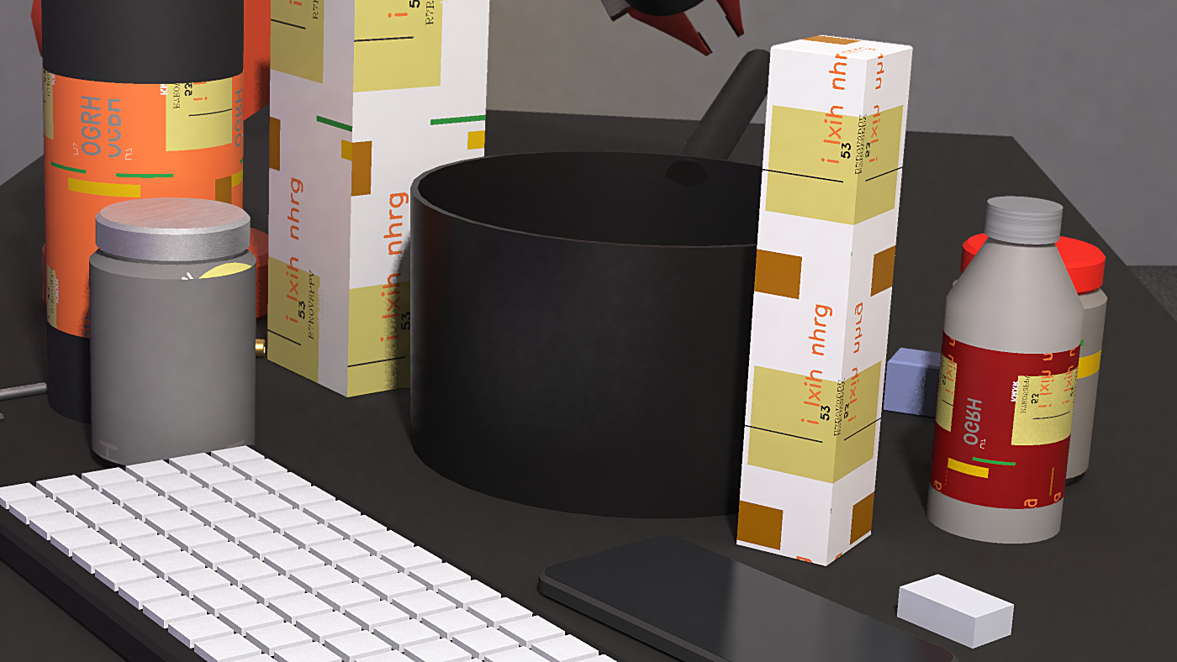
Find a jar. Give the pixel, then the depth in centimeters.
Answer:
(171,330), 91.0 centimeters

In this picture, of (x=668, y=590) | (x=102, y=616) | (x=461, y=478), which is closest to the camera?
(x=102, y=616)

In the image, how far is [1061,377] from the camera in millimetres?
892

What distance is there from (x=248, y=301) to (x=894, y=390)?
12.68 inches

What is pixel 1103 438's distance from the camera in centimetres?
104.7

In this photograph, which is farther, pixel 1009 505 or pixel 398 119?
pixel 398 119

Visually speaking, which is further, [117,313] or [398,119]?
[398,119]

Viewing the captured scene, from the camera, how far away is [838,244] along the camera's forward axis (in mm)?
837

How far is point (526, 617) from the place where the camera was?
2.517ft

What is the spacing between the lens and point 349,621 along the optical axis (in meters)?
0.75

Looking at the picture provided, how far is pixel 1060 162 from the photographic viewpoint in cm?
460.2

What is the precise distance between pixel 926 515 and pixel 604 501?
5.39 inches

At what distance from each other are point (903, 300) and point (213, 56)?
47.9 cm

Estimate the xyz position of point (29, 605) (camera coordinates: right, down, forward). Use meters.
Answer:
(-0.200, 0.098, 0.796)

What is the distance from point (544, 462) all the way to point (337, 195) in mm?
195

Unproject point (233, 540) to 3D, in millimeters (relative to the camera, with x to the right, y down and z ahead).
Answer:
(-131, 78, 825)

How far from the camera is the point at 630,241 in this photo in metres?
1.08

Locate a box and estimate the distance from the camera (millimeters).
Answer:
(822, 295), 845 millimeters

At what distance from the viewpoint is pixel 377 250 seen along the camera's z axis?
1.04 m
